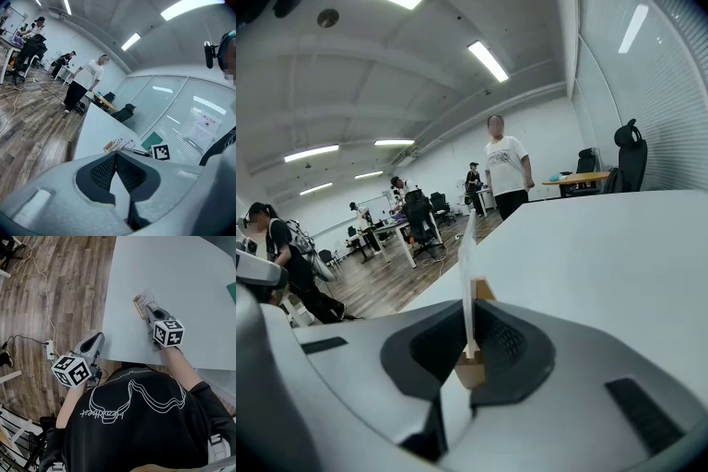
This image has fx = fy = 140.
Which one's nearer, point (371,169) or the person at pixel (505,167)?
the person at pixel (505,167)
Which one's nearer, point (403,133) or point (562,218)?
point (562,218)
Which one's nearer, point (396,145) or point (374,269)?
point (374,269)
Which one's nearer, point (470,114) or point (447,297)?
point (447,297)
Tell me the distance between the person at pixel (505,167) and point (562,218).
1.25 meters
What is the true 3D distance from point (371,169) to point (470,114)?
4.98 meters
